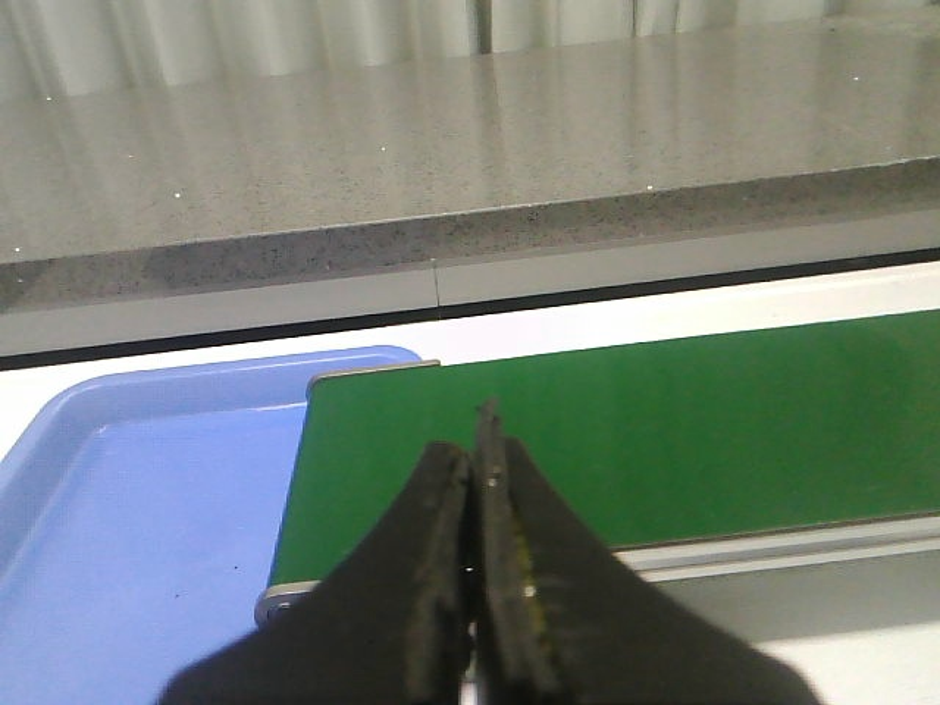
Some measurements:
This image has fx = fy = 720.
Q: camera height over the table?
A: Approx. 31.5cm.
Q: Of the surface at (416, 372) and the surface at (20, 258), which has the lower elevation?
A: The surface at (416, 372).
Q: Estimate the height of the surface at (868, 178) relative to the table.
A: Approx. 8.6cm.
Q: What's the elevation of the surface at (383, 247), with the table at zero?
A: Approx. 7.1cm.
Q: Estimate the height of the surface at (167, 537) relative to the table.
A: Approx. 0.0cm.
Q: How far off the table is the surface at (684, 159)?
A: Approx. 8.9cm.
